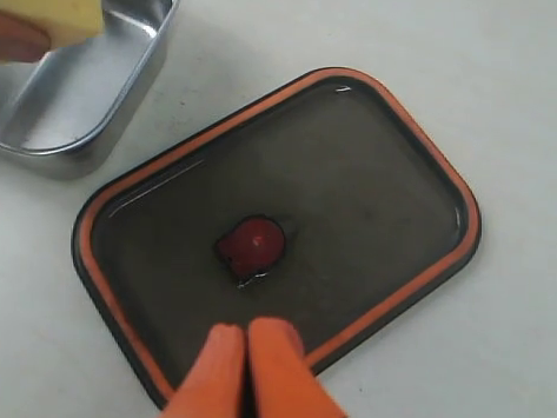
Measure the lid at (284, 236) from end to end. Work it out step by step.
Real span ≈ 22.3 cm
Edge pixels: (113, 333), (438, 151)
Span in the image = √((438 − 113)² + (333 − 151)²) = 372 px
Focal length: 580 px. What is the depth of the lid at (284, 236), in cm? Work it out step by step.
Depth = focal length × real span ÷ span in the image = 580 × 22.3 ÷ 372 = 34.8 cm
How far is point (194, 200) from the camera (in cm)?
35.2
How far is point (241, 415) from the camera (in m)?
0.093
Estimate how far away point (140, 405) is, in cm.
31.2
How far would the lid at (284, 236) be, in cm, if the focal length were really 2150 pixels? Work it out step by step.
Depth = focal length × real span ÷ span in the image = 2150 × 22.3 ÷ 372 = 128.9 cm
